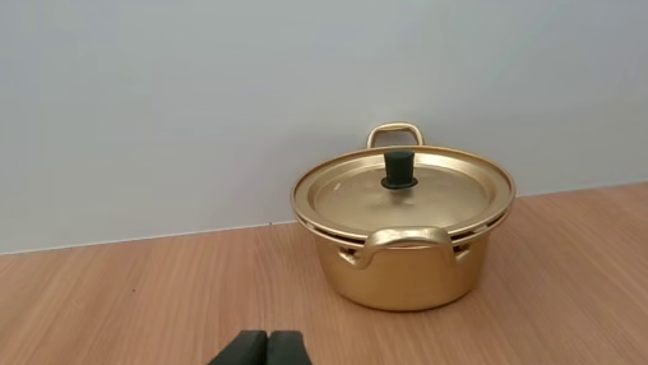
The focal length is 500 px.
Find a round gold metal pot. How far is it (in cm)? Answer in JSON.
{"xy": [401, 246], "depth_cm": 31.2}
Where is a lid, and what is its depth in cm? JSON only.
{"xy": [373, 189], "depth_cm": 38.3}
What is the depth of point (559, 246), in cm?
42.7
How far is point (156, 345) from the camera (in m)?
0.358
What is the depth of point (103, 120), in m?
0.449
